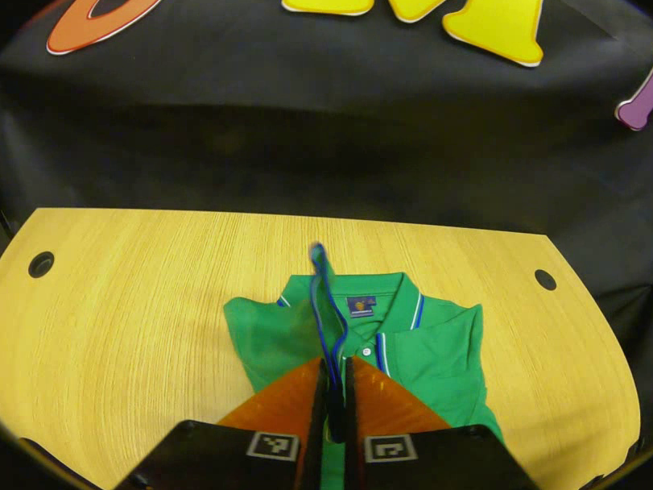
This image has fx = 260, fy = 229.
What's the range from the camera to pixel (175,363)? (Unit: inches)
Answer: 6.9 inches.
What's farther from the viewpoint: pixel (451,156) or the tabletop located at (135,306)?
Answer: Pixel (451,156).
Estimate the distance that separates the green shirt located at (433,355) and pixel (175,363). (Unit: inches)
Answer: 9.4 inches.
Work out how far pixel (352,278) is from the camera's viewpoint. (Unit: inches)
Answer: 11.1 inches.
does the green shirt located at (433,355) sit further than 17 inches away from the lens
Yes or no?
Answer: No.
